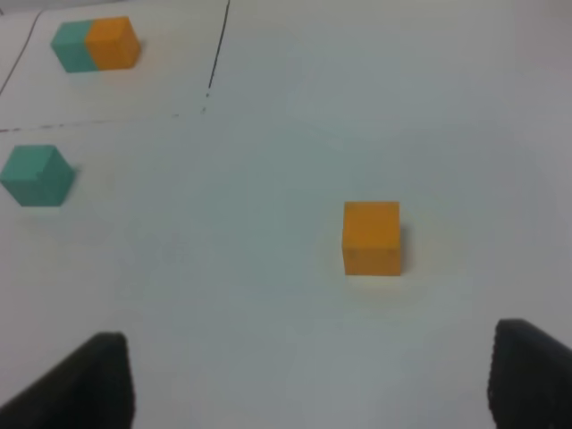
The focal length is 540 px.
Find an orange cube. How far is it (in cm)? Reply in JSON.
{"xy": [373, 236], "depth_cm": 37.8}
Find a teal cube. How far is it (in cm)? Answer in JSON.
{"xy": [36, 175], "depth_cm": 46.6}
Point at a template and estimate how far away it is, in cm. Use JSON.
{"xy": [94, 46], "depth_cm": 58.6}
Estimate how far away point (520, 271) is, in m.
0.385
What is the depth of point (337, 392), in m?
0.349
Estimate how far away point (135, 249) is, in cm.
44.5
